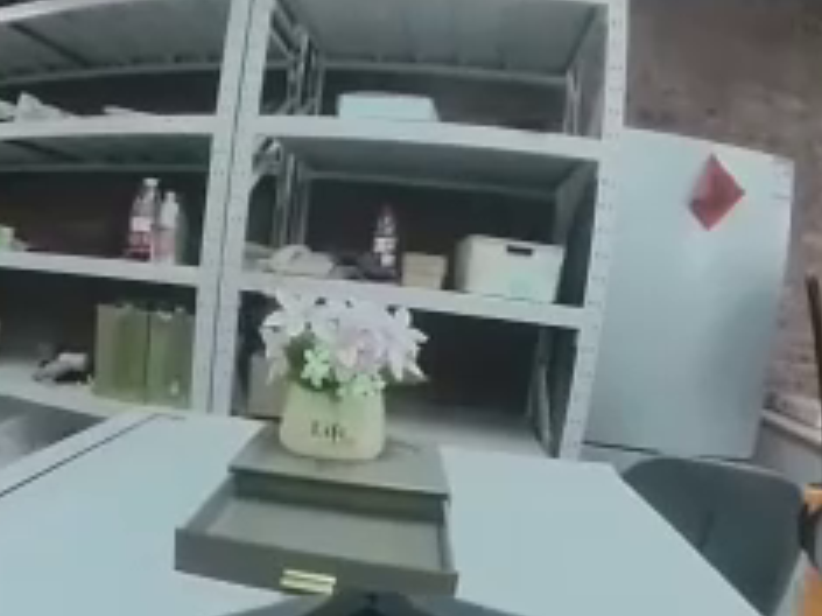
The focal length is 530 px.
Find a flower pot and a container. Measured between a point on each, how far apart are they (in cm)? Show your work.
Flower pot: pixel (330, 428), depth: about 58.6 cm
Container: pixel (487, 264), depth: about 128.8 cm
Gap in the image plane: about 46.9 cm
Depth gap = 128.8 - 58.6 = 70.2 cm
Distance = sqrt(gap in the image plane^2 + depth gap^2) = sqrt(46.9^2 + 70.2^2) = 84.4 cm
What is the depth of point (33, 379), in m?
1.64
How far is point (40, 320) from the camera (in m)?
2.21
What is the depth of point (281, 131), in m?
1.32
